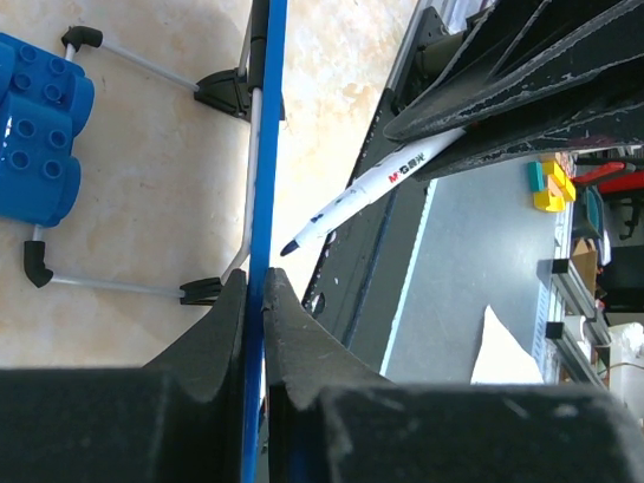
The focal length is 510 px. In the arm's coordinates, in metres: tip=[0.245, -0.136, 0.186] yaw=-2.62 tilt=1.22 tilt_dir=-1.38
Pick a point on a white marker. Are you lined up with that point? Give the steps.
White marker: at (401, 164)
Going straight down, the gripper lands at: (45, 303)
Offset right in the image ≈ 0.048 m
Offset up in the image ≈ 0.041 m
Image right, in the arm's axes = (cos(yaw), sin(yaw)) = (cos(-2.62), sin(-2.62)) = (-0.867, -0.498)
Image up, in the arm's axes = (-sin(yaw), cos(yaw)) = (0.498, -0.867)
Move = offset right * image right + offset up * image up = 0.048 * (-0.867, -0.498) + 0.041 * (0.498, -0.867) = (-0.021, -0.059) m
Goal = tip + move = (0.245, -0.136) + (-0.021, -0.059) = (0.224, -0.195) m
Distance to move = sqrt((-0.021)^2 + (-0.059)^2) = 0.063 m
Lined up (within 0.02 m)? 0.063 >= 0.02, so no
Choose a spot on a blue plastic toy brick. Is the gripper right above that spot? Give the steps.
Blue plastic toy brick: at (14, 167)
Going straight down, the gripper lands at: (45, 303)
Offset right in the image ≈ -0.035 m
Offset up in the image ≈ 0.059 m
Image right, in the arm's axes = (cos(yaw), sin(yaw)) = (cos(-2.62), sin(-2.62)) = (-0.867, -0.498)
Image up, in the arm's axes = (-sin(yaw), cos(yaw)) = (0.498, -0.867)
Move = offset right * image right + offset up * image up = -0.035 * (-0.867, -0.498) + 0.059 * (0.498, -0.867) = (0.060, -0.034) m
Goal = tip + move = (0.245, -0.136) + (0.060, -0.034) = (0.305, -0.170) m
Distance to move = sqrt(0.060^2 + (-0.034)^2) = 0.069 m
Lined up (within 0.02 m)? 0.069 >= 0.02, so no
